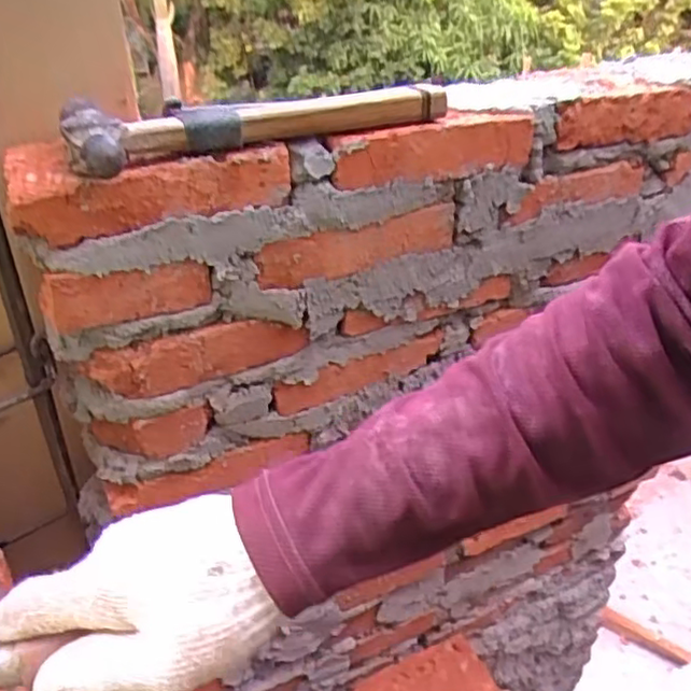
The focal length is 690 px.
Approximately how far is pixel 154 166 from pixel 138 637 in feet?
1.034

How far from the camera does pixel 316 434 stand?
2.288ft

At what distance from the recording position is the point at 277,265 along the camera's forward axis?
56.9 centimetres

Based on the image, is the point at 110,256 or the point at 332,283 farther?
the point at 332,283

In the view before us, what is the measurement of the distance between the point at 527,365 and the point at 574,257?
0.432 metres

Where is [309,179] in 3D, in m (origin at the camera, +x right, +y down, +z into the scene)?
(-0.028, -0.130, 0.544)

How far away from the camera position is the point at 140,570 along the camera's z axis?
315 mm

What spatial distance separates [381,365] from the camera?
2.277 ft

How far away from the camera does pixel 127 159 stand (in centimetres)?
48.3

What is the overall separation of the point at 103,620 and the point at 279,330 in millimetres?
328

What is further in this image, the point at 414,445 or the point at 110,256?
the point at 110,256

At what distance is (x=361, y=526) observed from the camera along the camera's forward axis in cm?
31.4

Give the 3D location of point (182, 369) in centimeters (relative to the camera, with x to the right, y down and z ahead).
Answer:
(-13.6, 2.0, 58.0)

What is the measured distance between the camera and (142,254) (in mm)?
509

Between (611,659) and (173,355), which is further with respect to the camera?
(611,659)

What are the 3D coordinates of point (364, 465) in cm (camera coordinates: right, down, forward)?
(0.9, 5.6, 32.7)

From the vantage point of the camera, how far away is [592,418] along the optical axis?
335mm

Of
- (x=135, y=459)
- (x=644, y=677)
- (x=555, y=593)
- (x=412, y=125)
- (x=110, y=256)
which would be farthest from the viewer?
(x=644, y=677)

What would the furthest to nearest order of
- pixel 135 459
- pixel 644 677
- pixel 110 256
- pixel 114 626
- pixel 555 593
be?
pixel 644 677, pixel 555 593, pixel 135 459, pixel 110 256, pixel 114 626

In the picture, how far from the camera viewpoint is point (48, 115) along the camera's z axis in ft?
2.032

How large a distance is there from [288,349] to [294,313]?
42mm

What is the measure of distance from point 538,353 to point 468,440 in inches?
2.11

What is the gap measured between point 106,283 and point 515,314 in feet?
1.421
